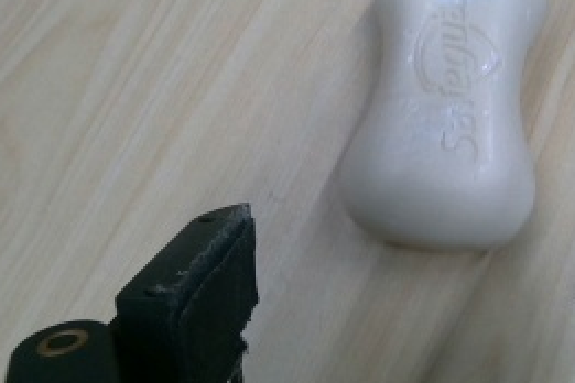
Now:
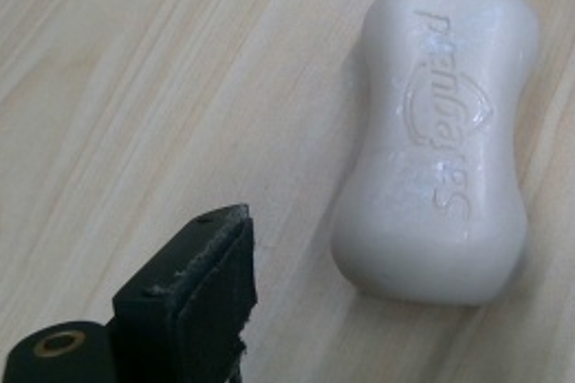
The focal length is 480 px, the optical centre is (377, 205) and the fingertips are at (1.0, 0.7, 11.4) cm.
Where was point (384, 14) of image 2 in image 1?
out of view
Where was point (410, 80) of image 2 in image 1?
[422, 31]
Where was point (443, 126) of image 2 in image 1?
[453, 74]
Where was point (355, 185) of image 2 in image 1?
[366, 132]
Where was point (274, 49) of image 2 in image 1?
[288, 12]
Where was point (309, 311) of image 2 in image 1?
[317, 259]
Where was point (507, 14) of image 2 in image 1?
out of view
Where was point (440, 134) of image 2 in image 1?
[449, 82]
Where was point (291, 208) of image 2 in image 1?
[302, 161]
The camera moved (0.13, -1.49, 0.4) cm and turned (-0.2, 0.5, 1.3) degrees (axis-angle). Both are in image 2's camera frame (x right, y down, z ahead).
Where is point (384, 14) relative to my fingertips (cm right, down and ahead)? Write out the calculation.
Match in image 1: out of view, so can't triangulate
Depth by eye ≈ 13.2 cm
Right of the camera = (x − centre x) × depth ÷ focal length = (384 − 377) × 13.2 ÷ 480 = 0.2 cm
Down from the camera = (y − centre y) × depth ÷ focal length = (14 − 205) × 13.2 ÷ 480 = -5.3 cm
Offset = (right, down, depth) − fingertips = (0.2, -5.3, 13.2) − (1.0, 0.7, 11.4) = (-0.8, -6.0, 1.8) cm
Between the fingers? no
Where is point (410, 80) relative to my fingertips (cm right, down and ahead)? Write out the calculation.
Match in image 1: (422, 31)
Lens distortion: small
Without the rotation = (422, 31) rotated by (0.2, -0.5, -1.3) degrees = (414, 28)
Disparity in y = 28 − 80 = -52 px
Pixels from centre = 28 − 205 = -177 px
Depth = (focal length × move down − pixels from centre × move ahead) ÷ disparity = (480 × (-1.49) − (-177) × 0.4) ÷ (-52) = (-715.2 − (-70.8)) ÷ (-52) = -644.4 ÷ (-52) = 12.4 cm
Right of the camera = (x − centre x) × depth ÷ focal length = (410 − 377) × 12.4 ÷ 480 = 0.9 cm
Down from the camera = (y − centre y) × depth ÷ focal length = (80 − 205) × 12.4 ÷ 480 = -3.2 cm
Offset = (right, down, depth) − fingertips = (0.9, -3.2, 12.4) − (1.0, 0.7, 11.4) = (-0.1, -3.9, 1.0) cm
Between the fingers? no
